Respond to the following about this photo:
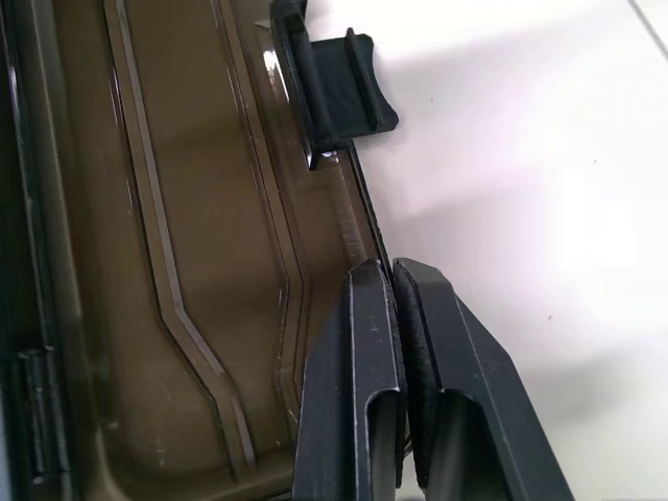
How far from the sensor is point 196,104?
0.377ft

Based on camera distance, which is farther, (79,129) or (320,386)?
(79,129)

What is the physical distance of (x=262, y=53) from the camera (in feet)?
0.398

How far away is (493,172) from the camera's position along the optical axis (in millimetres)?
124

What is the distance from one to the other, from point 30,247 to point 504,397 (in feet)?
0.342

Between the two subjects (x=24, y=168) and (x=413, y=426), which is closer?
(x=413, y=426)

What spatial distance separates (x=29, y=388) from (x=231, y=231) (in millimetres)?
55

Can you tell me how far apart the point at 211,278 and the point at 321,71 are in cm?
6.3

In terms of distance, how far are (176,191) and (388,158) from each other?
0.061m

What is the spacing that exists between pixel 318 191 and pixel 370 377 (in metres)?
0.060

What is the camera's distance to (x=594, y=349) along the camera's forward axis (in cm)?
11.0

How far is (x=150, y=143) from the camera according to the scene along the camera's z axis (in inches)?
4.35

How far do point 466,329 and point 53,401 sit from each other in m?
0.085

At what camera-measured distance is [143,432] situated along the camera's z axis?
9.2 cm

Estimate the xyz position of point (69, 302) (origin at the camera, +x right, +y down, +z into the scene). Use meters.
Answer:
(-0.061, 0.012, 0.097)

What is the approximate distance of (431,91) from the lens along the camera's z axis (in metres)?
0.130

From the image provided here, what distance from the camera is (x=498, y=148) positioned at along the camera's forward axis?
127 mm

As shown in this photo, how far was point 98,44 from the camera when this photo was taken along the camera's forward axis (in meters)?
0.116

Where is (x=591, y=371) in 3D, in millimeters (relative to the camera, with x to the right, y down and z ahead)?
(70, 32, 108)

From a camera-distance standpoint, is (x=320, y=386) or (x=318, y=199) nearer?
(x=320, y=386)

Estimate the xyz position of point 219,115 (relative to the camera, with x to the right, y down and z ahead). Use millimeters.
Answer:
(-30, -38, 115)
